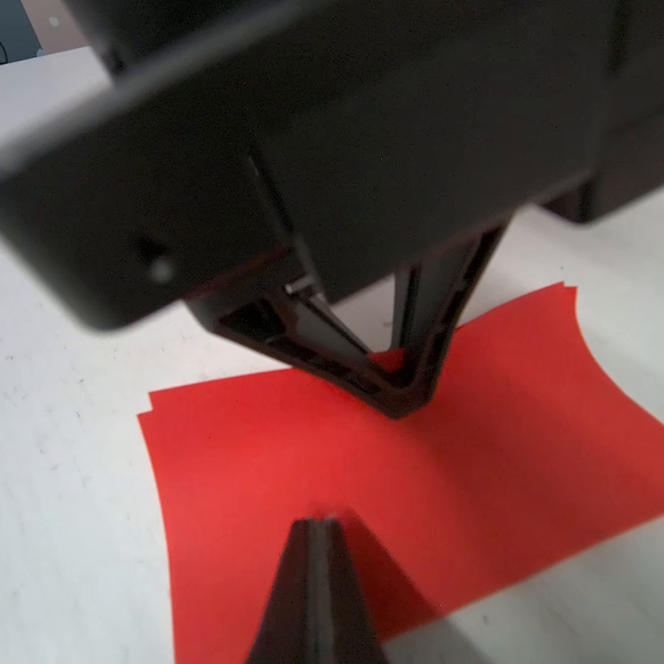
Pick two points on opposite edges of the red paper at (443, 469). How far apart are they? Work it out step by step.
Physical size ≈ 14.8 cm
Edges: (167, 543), (649, 414)
Size in the image = √((649 - 167)² + (543 - 414)²) = 499 px
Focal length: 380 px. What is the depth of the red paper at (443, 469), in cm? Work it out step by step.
Distance from the camera = focal length × physical size / size in the image = 380 × 14.8 / 499 = 11.3 cm
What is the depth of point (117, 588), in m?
0.095
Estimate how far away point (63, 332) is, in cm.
14.7
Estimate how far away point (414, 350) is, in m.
0.103
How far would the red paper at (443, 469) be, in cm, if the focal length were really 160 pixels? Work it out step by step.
Distance from the camera = focal length × physical size / size in the image = 160 × 14.8 / 499 = 4.7 cm
